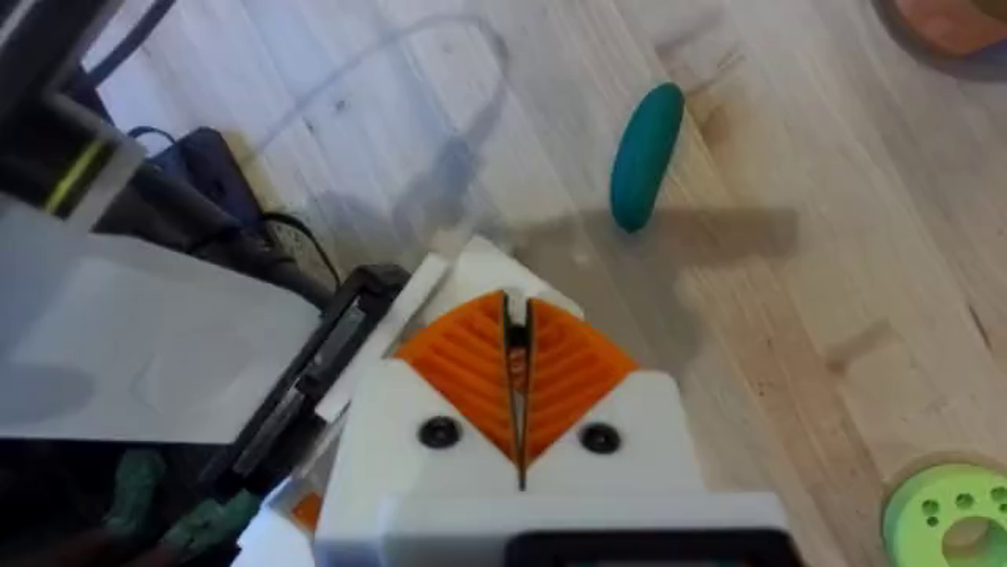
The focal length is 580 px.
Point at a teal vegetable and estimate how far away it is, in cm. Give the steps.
Position in the image: (645, 155)
Edges: (618, 225), (668, 83)
Apparent size = √((668 − 618)² + (225 − 83)²) = 151 px
Actual size ≈ 8.9 cm
Depth = focal length × actual size / apparent size = 580 × 8.9 / 151 = 34.2 cm
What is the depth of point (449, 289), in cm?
20.6
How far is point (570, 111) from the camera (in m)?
0.375
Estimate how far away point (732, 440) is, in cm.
37.7
